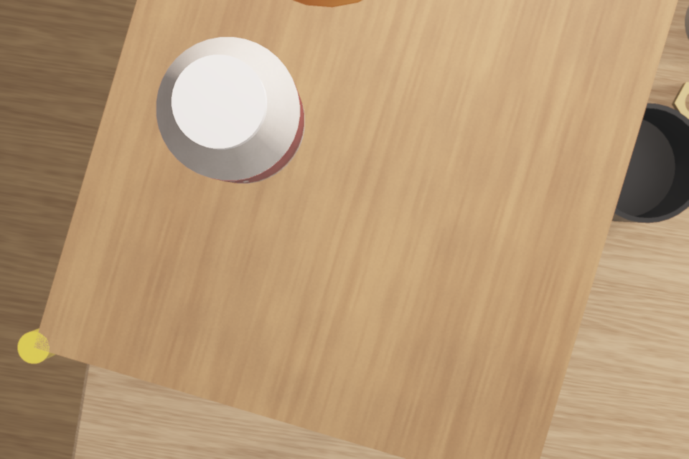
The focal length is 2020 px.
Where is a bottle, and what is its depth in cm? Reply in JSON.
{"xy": [230, 111], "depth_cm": 64.6}
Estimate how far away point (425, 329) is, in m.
0.795
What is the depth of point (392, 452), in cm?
79.5
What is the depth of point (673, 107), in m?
1.279
